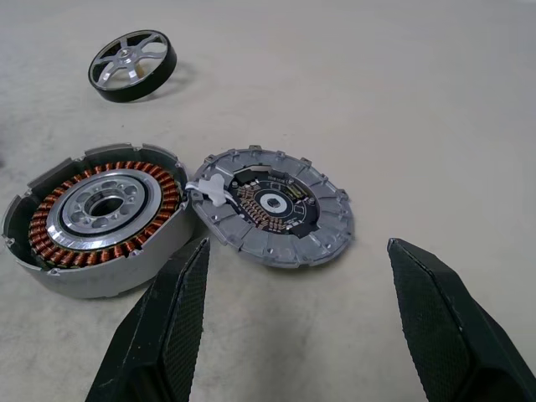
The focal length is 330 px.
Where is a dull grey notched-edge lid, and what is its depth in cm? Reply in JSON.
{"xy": [269, 249], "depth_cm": 13.9}
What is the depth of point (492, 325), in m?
0.069
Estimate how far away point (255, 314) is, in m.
0.138
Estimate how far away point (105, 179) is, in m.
0.170
